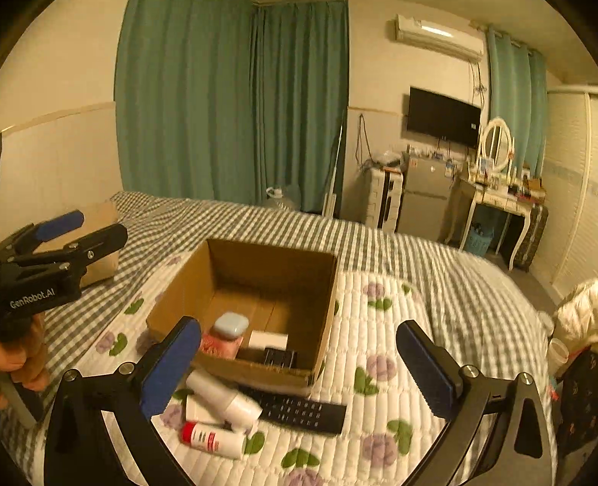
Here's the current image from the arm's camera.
Q1. Quick one: depth of the brown cardboard box at 262,262? Roughly is fine.
A1. approx. 0.38 m

Q2. depth of point 303,397
Roughly is fine.
A2. approx. 0.25 m

Q3. what depth is point 393,224 at
Roughly is fine.
A3. approx. 1.84 m

Q4. Work out how far point 154,175 is from the camera's viewpoint. Roughly is fine.
A4. approx. 1.12 m

Q5. How much distance separates the camera from point 346,147? Roughly is fine.
A5. approx. 2.06 m

